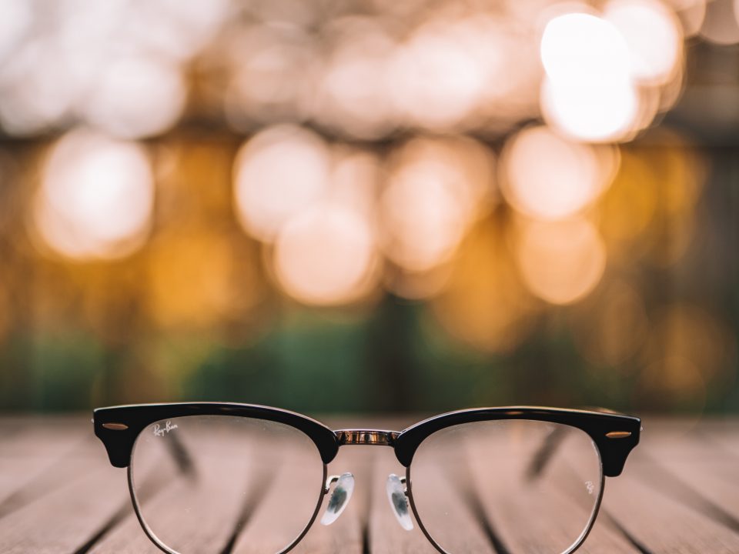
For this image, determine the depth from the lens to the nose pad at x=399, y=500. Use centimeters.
about 18.7 cm
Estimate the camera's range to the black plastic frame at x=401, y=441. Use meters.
about 0.190 m
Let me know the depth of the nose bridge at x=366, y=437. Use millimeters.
about 189 mm
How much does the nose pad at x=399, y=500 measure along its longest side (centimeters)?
about 1.5 cm
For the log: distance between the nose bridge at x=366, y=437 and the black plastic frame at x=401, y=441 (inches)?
about 0.3 in
